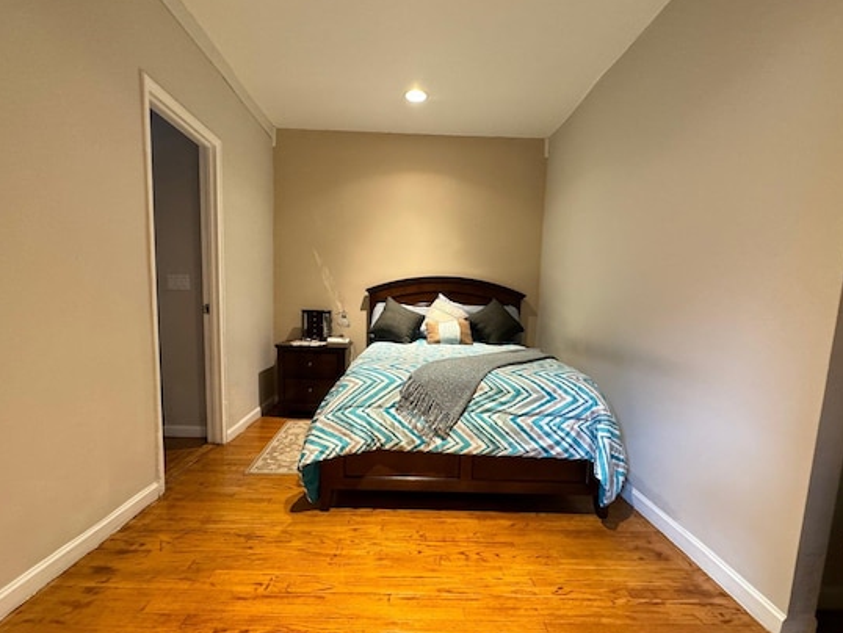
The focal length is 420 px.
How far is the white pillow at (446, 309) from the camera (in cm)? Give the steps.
Endpoints: (425, 314), (468, 314)
Actual size ≈ 39.9 cm
Size in pixels = 468 - 425 = 43 px
Distance = focal length · actual size / size in pixels = 420 · 39.9 / 43 = 389.7 cm
